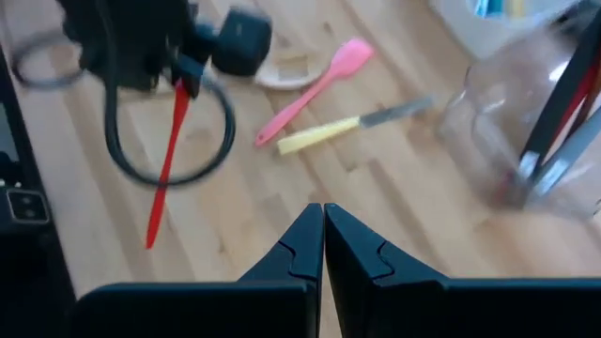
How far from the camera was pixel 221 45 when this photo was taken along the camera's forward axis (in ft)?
0.865

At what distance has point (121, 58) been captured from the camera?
0.721 feet

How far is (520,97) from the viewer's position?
396mm

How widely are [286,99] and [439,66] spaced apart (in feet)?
0.696

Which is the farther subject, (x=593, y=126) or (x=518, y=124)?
(x=518, y=124)

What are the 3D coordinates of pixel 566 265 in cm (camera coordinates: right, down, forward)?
(30.4, 11.2, 34.3)

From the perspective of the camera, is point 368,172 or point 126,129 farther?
point 126,129

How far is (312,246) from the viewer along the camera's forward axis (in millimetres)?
73

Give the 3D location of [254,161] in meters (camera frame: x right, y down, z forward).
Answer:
(-0.058, -0.006, 0.397)

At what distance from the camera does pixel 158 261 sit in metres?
0.373

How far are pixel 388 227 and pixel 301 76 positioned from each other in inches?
8.97

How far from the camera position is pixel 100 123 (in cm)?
42.4

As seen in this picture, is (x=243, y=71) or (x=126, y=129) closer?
(x=243, y=71)

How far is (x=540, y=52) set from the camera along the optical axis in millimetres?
410

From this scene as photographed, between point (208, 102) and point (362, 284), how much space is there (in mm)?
398

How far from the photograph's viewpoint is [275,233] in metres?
0.373

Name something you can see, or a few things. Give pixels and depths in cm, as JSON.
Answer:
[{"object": "yellow-handled knife", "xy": [329, 132], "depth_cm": 39.2}]

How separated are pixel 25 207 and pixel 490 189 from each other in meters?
0.559
